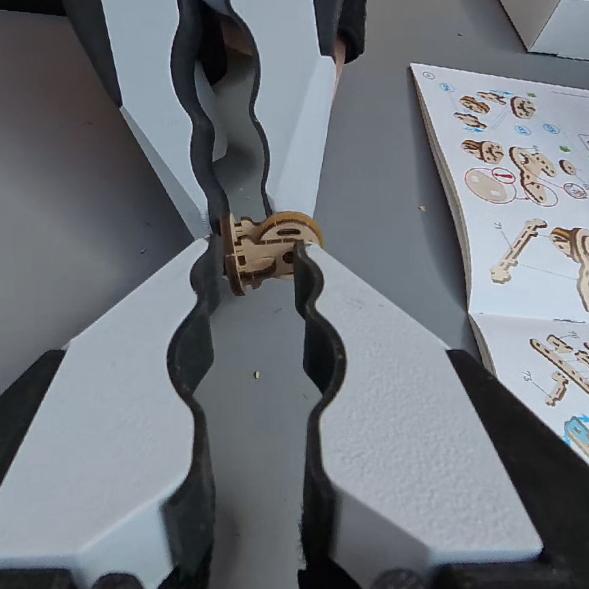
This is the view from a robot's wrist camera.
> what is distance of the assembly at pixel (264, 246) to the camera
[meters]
0.154
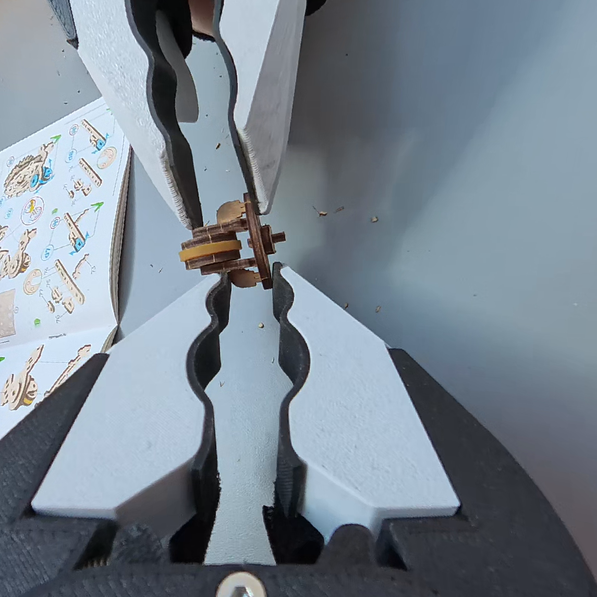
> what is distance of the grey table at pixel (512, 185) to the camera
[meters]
0.147
